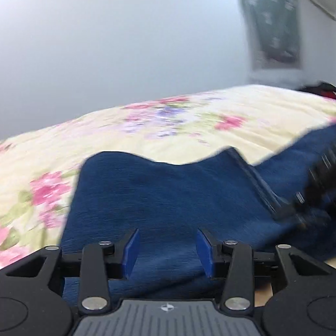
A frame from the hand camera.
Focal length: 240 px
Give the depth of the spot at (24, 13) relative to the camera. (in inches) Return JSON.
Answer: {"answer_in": 58.2}
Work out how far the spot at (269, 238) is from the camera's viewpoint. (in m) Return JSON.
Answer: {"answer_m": 0.191}
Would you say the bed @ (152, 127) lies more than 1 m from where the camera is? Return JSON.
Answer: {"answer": false}
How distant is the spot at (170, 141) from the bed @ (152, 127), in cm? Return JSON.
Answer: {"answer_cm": 15.5}
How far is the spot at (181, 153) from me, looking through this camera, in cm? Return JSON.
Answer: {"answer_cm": 47.6}
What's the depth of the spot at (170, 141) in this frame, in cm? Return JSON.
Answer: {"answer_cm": 54.4}
